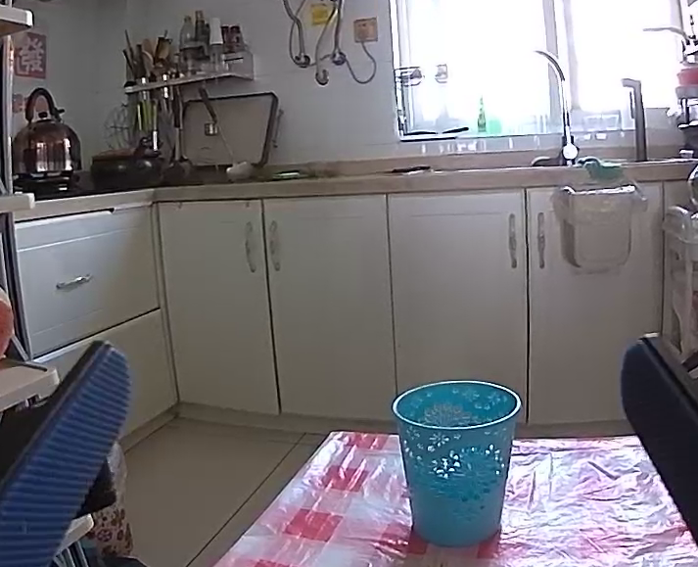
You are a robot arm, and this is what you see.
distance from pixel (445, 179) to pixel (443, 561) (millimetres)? 1135 millimetres or so.
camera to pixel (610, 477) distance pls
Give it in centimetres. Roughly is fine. About 70 centimetres.
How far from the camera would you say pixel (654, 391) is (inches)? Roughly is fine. Approximately 4 inches.
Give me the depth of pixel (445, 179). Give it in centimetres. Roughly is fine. Roughly 156 centimetres from the viewpoint.
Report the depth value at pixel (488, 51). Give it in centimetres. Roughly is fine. Estimated at 202 centimetres.
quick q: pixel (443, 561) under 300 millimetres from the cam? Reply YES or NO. NO
